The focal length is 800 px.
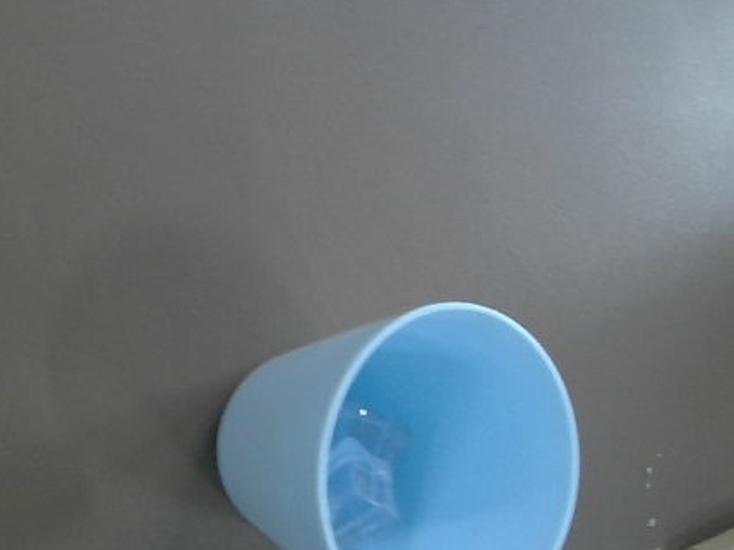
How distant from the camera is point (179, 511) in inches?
9.15

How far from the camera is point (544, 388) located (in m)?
0.208

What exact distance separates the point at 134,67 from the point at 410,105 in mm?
103

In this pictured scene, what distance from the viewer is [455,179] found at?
302 mm

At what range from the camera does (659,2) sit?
0.380 meters

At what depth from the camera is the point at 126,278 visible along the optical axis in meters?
0.231

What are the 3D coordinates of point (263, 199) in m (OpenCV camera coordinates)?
(-0.034, -0.025, 0.258)

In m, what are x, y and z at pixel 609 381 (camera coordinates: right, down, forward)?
(0.100, 0.044, 0.335)

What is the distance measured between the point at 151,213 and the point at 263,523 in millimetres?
96

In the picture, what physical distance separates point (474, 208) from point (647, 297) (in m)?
0.101

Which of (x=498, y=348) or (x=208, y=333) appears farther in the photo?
(x=208, y=333)

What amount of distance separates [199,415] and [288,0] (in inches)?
5.59

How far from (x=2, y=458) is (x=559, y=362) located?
8.18 inches

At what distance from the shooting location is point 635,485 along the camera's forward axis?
0.337 m

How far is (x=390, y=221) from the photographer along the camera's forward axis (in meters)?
0.284

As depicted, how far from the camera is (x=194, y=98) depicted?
24.9cm

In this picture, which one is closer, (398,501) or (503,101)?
(398,501)

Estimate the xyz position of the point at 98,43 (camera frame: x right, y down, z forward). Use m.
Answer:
(-0.080, -0.069, 0.235)

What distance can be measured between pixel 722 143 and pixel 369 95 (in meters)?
0.203

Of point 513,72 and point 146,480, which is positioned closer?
point 146,480

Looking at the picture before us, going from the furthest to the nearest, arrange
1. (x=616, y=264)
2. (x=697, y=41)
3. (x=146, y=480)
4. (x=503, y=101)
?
(x=697, y=41) → (x=616, y=264) → (x=503, y=101) → (x=146, y=480)

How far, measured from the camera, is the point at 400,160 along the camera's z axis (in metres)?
0.289

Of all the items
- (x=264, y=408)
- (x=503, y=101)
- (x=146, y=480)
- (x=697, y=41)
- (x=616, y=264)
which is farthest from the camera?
(x=697, y=41)
